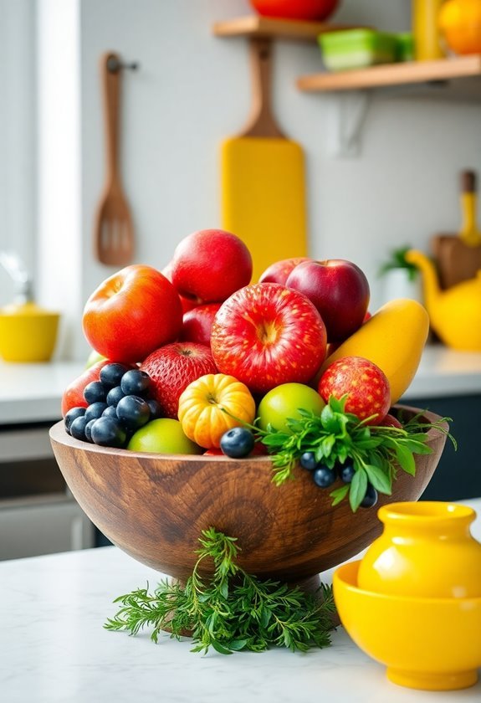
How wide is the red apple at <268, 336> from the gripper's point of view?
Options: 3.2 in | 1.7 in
3.2 in
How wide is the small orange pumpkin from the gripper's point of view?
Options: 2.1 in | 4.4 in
2.1 in
